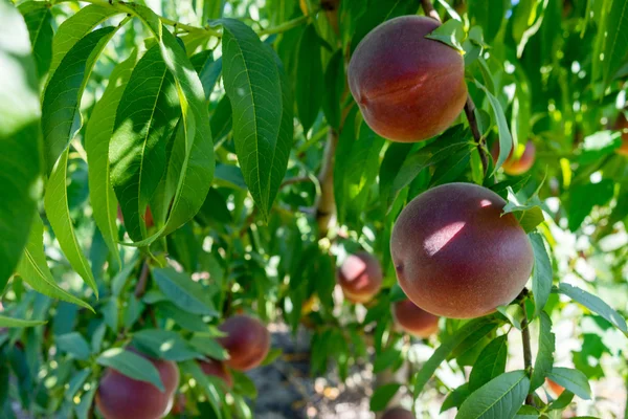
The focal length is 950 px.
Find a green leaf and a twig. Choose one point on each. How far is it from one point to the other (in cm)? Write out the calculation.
Green leaf: at (102, 154), depth ~ 50.0 cm
Twig: at (525, 342), depth ~ 54.0 cm
Offset in the image plane ~ 25.4 cm
Depth offset = 54.0 - 50.0 = 4.0 cm
Distance = sqrt(offset in the image plane**2 + depth offset**2) = sqrt(25.4**2 + 4.0**2) = 25.7 cm
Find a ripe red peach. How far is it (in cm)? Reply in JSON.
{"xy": [460, 251], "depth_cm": 50.6}
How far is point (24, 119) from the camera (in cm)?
32.8
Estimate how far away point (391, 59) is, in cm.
54.5
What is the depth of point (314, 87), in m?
0.697
